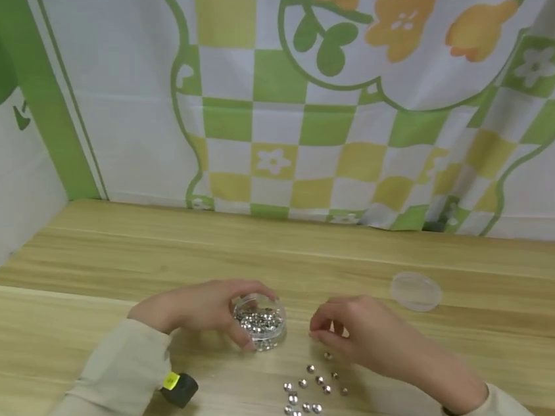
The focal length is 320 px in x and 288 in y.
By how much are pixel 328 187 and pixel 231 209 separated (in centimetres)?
18.6

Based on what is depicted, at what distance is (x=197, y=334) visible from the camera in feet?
1.345

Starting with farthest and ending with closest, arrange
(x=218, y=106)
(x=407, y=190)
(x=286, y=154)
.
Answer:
1. (x=407, y=190)
2. (x=286, y=154)
3. (x=218, y=106)

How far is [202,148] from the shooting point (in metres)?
0.516

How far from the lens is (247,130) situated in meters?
0.485

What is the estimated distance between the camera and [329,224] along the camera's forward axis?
2.045 ft

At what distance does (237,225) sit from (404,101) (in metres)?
0.341

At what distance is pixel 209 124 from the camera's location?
1.583ft

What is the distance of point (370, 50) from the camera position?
0.418 meters

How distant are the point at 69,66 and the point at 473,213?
2.669 feet

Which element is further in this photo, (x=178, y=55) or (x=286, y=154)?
(x=286, y=154)

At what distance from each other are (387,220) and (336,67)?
0.321 metres

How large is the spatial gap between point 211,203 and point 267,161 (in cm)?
15.9

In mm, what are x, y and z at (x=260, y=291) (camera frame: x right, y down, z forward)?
(-22, 119, 410)

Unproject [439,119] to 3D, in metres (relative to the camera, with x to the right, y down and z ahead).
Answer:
(0.227, -0.138, 0.473)

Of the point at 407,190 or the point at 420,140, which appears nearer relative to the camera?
the point at 420,140

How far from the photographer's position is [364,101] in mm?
464

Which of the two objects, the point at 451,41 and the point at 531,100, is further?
the point at 531,100

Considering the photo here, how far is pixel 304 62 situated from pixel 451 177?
0.362 m

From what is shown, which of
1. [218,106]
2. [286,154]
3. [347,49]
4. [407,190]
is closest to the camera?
[347,49]

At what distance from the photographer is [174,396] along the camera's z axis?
0.305m

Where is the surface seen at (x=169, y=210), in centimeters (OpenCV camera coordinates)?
(-21.1, 0.6, 61.6)

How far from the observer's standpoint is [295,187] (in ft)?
1.869
